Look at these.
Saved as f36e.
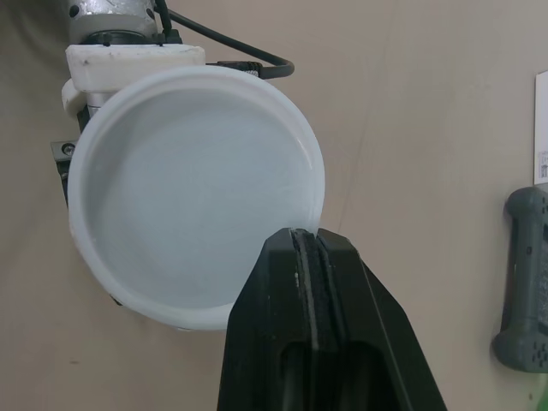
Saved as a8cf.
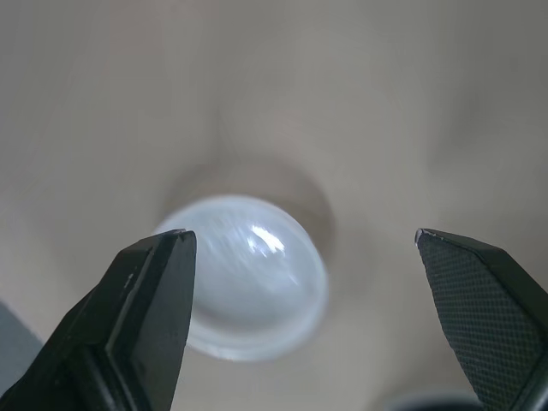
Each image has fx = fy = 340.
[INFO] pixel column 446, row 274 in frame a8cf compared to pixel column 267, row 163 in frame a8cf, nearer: pixel column 446, row 274 in frame a8cf
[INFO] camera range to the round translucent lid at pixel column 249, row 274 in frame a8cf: 134 mm
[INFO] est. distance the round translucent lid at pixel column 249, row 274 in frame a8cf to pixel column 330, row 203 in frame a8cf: 44 mm
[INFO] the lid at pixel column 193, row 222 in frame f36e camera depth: 100 mm
